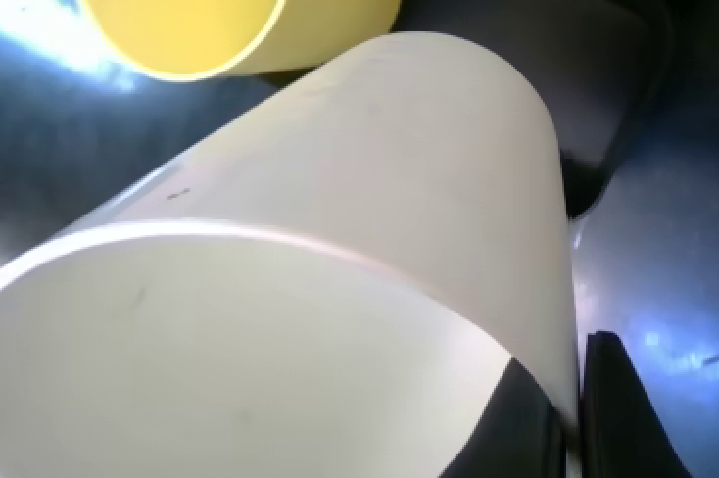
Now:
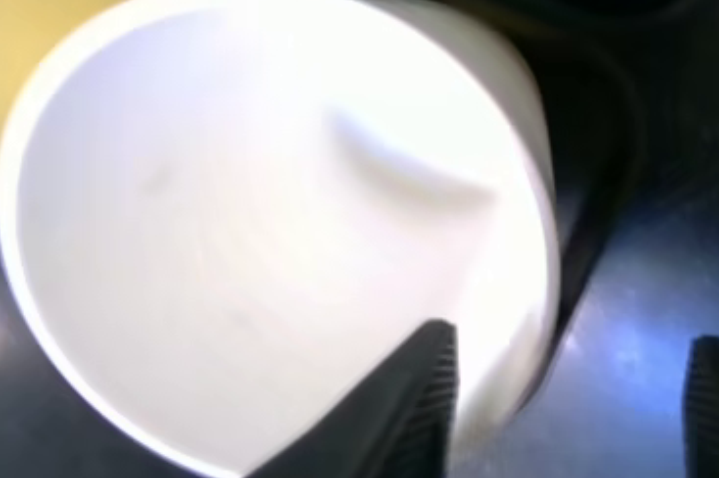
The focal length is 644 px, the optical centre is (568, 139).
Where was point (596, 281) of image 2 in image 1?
[635, 161]
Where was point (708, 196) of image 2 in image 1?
[714, 103]
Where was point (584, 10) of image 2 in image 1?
out of view
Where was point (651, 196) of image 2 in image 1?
[676, 102]
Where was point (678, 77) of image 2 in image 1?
[698, 21]
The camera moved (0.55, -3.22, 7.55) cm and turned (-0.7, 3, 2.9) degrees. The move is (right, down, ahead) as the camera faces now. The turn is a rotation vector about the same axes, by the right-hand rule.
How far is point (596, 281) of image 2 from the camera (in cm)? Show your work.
In image 1: (635, 161)
Lens distortion: small
With the camera's turn undone = (635, 161) rotated by (0.7, -3, -2.9) degrees = (602, 151)
Shift in y = 151 - 281 = -130 px
Pixels from centre = 151 - 139 = 12 px
Depth = (focal length * move down - pixels from centre * move ahead) / shift = (644 * (-3.22) - 12 * 7.55) / (-130) = (-2073.68 - 90.6) / (-130) = -2164.28 / (-130) = 16.6 cm
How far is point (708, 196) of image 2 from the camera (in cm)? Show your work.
In image 1: (714, 103)
Lens distortion: small
With the camera's turn undone = (714, 103) rotated by (0.7, -3, -2.9) degrees = (677, 89)
Shift in y = 89 - 196 = -107 px
Pixels from centre = 89 - 139 = -50 px
Depth = (focal length * move down - pixels from centre * move ahead) / shift = (644 * (-3.22) - (-50) * 7.55) / (-107) = (-2073.68 - (-377.5)) / (-107) = -1696.18 / (-107) = 15.9 cm
